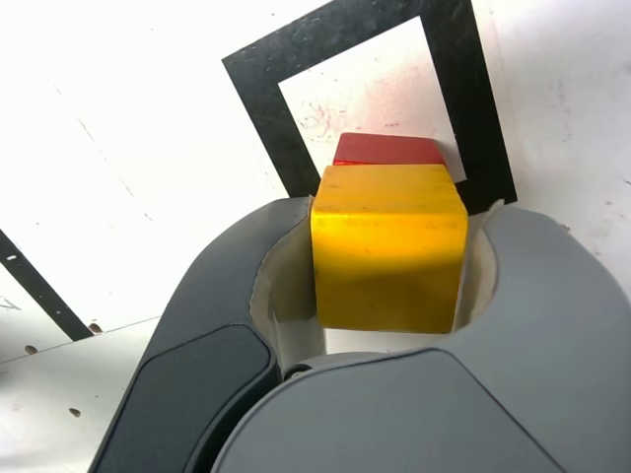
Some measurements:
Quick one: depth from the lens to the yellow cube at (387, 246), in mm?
98 millimetres.
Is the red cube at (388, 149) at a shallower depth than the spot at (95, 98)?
Yep.
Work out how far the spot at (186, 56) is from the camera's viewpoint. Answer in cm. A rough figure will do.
16 centimetres.
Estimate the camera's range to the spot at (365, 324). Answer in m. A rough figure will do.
0.11 metres.
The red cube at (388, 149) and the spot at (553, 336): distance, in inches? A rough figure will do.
4 inches.
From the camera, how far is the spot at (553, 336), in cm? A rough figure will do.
6 centimetres.
